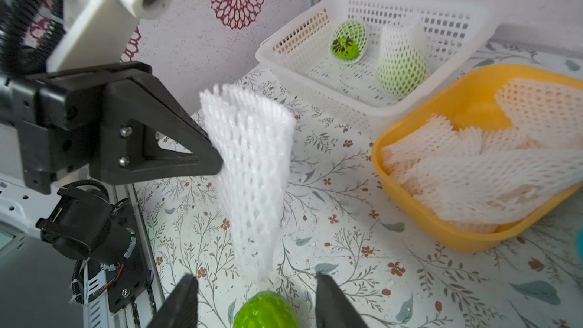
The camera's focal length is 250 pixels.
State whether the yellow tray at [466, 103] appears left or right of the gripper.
Right.

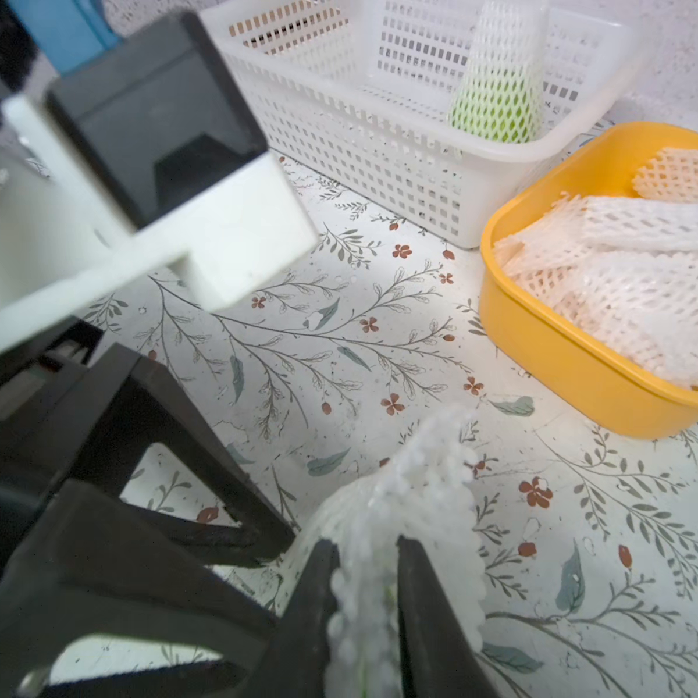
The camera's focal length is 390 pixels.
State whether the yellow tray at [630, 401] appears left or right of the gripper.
Right.

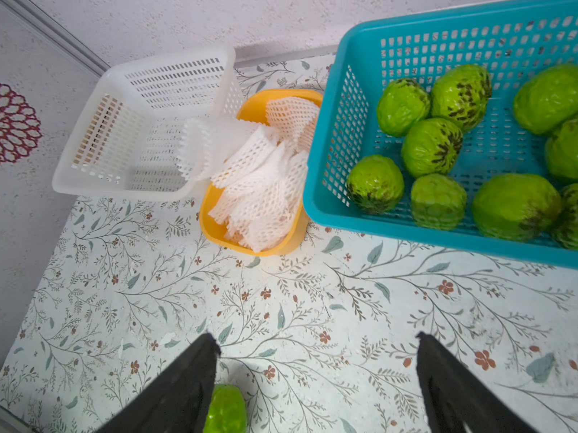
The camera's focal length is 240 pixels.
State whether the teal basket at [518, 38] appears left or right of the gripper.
Right.

